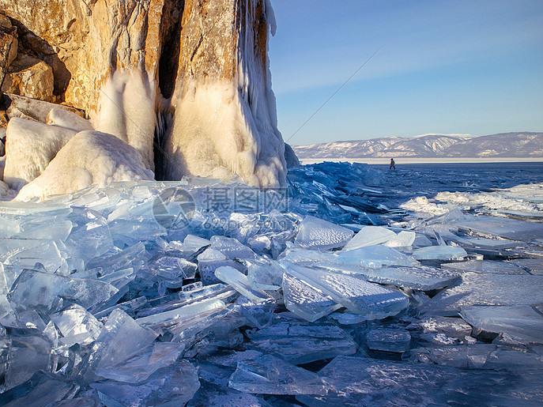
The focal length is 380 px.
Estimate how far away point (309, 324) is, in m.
3.754
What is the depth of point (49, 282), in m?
3.522
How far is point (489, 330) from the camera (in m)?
3.497
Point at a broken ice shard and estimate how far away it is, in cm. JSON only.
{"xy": [400, 275], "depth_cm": 451.5}
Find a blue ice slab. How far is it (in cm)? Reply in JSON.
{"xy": [352, 291], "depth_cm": 406.8}
